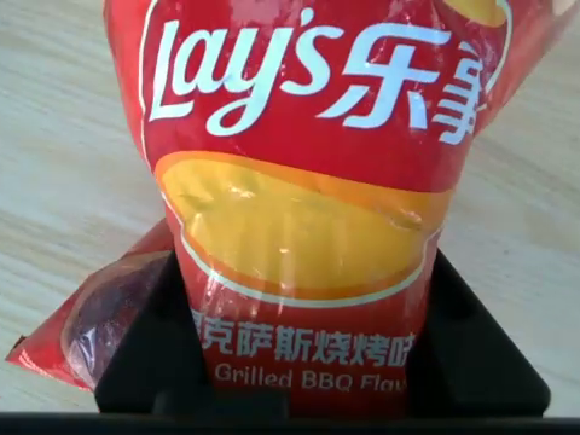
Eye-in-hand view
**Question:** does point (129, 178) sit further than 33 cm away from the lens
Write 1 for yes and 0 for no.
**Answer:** 0

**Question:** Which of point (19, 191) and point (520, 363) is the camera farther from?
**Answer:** Point (19, 191)

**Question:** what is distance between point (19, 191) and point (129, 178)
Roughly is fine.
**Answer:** 6 cm

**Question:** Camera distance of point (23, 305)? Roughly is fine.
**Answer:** 19 cm

